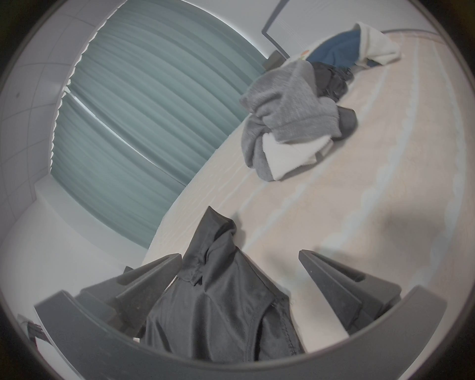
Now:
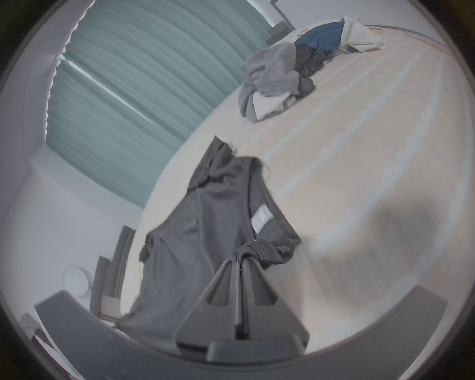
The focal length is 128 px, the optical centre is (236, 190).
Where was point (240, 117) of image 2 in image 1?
[245, 167]
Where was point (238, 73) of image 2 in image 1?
[238, 110]
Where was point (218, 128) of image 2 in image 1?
[220, 177]
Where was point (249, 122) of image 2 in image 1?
[260, 179]
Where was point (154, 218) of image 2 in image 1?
hidden
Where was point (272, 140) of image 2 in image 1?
[309, 231]
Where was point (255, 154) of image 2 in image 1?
[279, 256]
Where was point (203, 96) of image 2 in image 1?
[205, 135]
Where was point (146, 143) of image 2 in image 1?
[148, 184]
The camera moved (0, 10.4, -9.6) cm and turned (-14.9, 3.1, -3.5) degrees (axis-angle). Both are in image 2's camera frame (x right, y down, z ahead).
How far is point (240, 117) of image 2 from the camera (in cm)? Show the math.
In image 1: (245, 167)
Lens distortion: too large to triangulate
Estimated depth ~ 39.7 cm
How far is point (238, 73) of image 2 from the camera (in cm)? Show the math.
In image 1: (238, 110)
Lens distortion: too large to triangulate
Estimated depth ~ 104.6 cm
